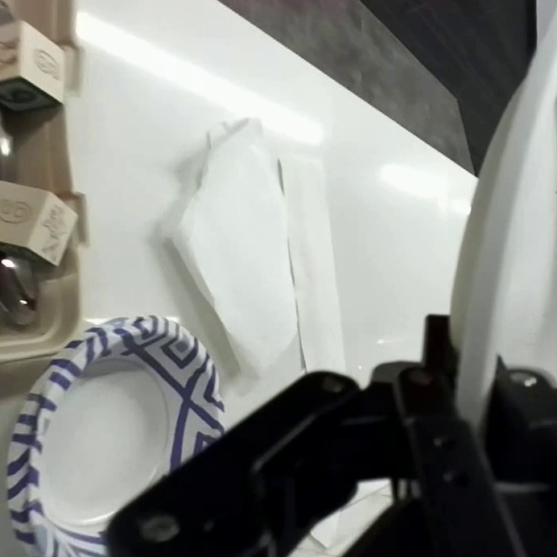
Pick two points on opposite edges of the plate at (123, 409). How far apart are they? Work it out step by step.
Actual span ≈ 14.2 cm
Edge pixels: (21, 543), (187, 332)
Span in pixels = √((187 - 21)² + (543 - 332)²) = 268 px
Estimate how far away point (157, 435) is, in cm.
39.6
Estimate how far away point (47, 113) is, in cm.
30.6
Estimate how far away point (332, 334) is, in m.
0.623
